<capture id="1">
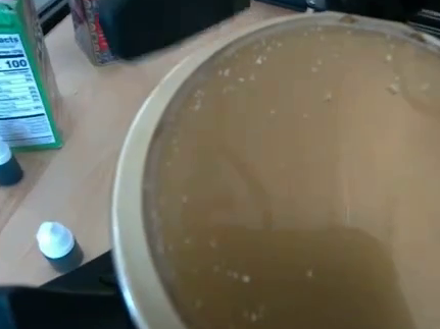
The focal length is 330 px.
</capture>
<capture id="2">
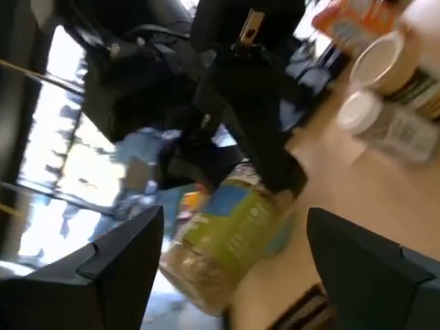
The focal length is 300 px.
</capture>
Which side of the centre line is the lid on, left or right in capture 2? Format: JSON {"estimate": "right"}
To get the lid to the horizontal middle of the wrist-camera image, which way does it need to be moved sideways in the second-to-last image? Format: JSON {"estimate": "right"}
